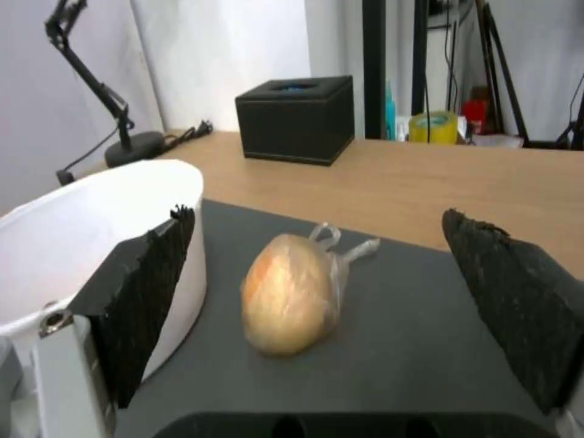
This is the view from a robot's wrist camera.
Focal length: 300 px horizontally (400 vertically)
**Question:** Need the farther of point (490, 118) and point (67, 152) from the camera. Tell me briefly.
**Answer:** Farther: point (490, 118)

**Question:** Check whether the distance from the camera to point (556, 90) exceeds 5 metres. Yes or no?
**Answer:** No

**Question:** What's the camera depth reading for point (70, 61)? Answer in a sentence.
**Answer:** It's about 0.713 metres away.

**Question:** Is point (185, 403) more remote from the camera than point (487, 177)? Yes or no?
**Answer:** No

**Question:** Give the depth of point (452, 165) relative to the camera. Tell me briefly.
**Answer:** About 0.464 metres from the camera.

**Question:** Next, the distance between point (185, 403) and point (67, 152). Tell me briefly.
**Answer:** Around 0.884 metres, point to point.

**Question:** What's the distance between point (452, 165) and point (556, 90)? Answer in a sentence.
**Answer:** That's roughly 2.357 metres.

